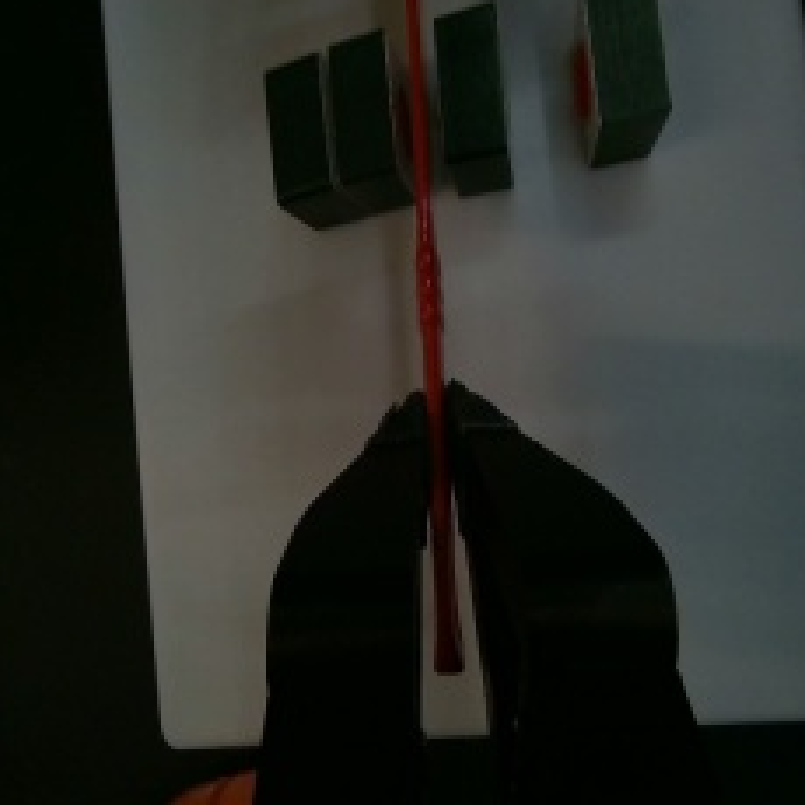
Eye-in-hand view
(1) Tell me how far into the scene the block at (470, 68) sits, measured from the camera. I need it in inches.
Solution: 6.9 inches.
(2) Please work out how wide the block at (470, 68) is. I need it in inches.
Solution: 0.8 inches.
